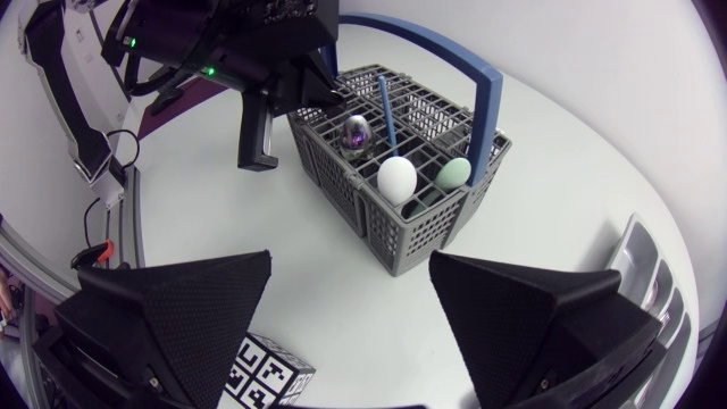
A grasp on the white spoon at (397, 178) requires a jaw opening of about three centimetres.
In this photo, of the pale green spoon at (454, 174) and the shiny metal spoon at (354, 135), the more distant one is the shiny metal spoon.
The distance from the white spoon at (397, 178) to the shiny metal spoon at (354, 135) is five centimetres.
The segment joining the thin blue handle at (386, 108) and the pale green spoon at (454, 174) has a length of seven centimetres.
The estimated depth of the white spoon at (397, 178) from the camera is seventeen centimetres.
